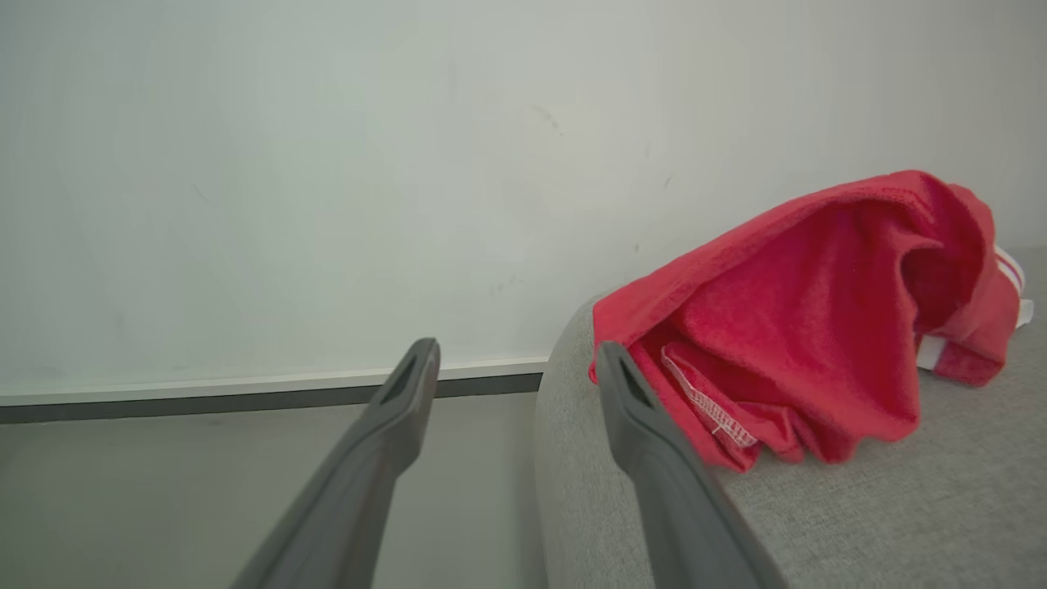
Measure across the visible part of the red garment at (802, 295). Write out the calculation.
True span ≈ 9.9 cm
Endpoints: (761, 215), (877, 438)
Span in the image = √((877 − 761)² + (438 − 215)²) = 251 px
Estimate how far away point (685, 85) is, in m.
0.452
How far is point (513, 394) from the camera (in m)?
0.693
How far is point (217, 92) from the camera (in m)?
0.416
